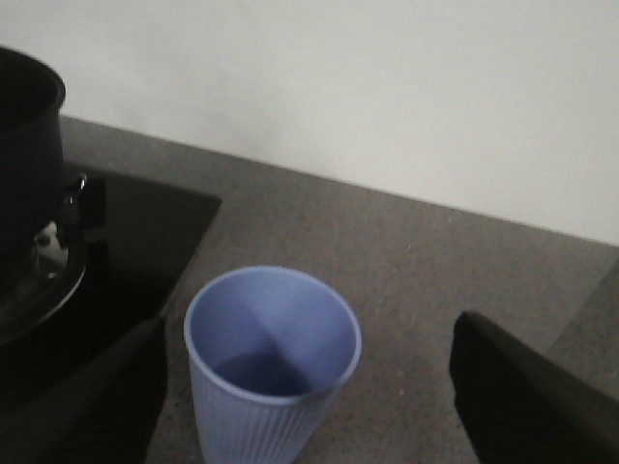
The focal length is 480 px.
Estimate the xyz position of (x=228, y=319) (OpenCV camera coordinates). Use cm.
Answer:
(-4.3, 5.5, 26.4)

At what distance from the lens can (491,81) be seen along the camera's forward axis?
476 mm

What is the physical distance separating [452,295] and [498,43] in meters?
0.24

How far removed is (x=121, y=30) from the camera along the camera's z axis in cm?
48.7

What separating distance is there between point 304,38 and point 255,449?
377mm

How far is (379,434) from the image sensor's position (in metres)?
0.32

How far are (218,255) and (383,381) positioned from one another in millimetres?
177

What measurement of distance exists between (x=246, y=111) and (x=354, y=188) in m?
0.15

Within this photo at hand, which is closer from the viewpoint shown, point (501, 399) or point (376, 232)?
point (501, 399)

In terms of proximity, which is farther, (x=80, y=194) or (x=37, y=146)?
(x=80, y=194)

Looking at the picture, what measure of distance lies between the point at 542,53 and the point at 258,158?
0.31 m

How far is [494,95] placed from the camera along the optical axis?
1.588 feet

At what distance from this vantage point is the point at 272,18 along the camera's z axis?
0.46 metres

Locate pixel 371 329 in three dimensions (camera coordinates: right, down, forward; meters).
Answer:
(0.054, 0.090, 0.395)

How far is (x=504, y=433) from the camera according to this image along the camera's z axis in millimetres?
88

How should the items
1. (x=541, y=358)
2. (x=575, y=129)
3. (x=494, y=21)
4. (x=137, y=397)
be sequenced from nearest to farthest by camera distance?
(x=541, y=358) < (x=137, y=397) < (x=494, y=21) < (x=575, y=129)

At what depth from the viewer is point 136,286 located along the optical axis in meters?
0.37

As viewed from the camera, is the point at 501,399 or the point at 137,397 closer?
the point at 501,399

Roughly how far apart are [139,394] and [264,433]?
115mm

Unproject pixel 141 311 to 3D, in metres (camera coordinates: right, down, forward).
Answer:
(-0.121, 0.067, 0.353)

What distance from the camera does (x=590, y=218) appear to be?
0.56 meters

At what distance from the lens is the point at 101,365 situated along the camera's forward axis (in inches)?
4.31

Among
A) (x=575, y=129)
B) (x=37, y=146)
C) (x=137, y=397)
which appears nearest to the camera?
(x=137, y=397)
